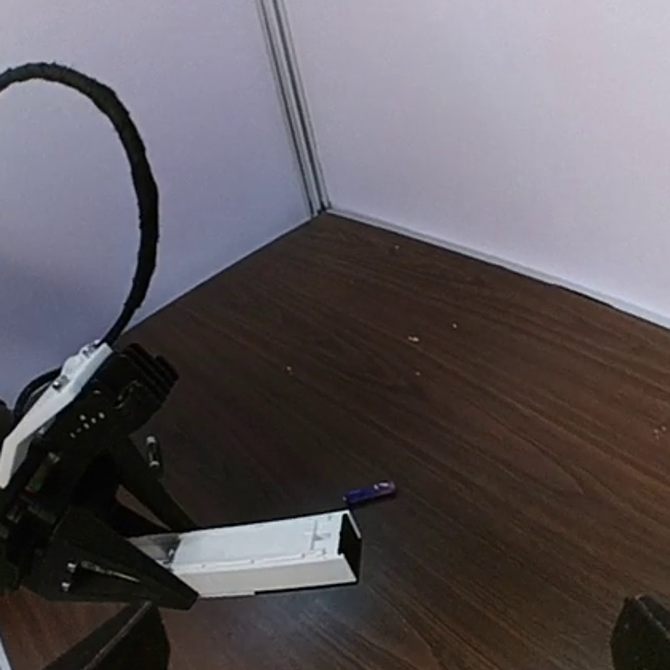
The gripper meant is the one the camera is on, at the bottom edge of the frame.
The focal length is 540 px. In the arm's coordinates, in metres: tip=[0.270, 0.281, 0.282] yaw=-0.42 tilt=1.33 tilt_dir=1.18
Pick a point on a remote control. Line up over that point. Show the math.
Remote control: at (256, 552)
Going straight down, the gripper lands: below the picture
Offset right in the picture: about -0.075 m
Offset up in the picture: about 0.086 m
Picture right, in the arm's axes = (cos(yaw), sin(yaw)) = (cos(-0.42), sin(-0.42)) = (0.913, -0.408)
Picture up, in the arm's axes = (-sin(yaw), cos(yaw)) = (0.408, 0.913)
Move = offset right * picture right + offset up * picture up = -0.075 * (0.913, -0.408) + 0.086 * (0.408, 0.913) = (-0.033, 0.109) m
New position = tip + move = (0.270, 0.281) + (-0.033, 0.109) = (0.237, 0.390) m
Distance to move = sqrt((-0.033)^2 + 0.109^2) = 0.114 m
Lined up already (within 0.02 m)? 0.114 >= 0.02, so no
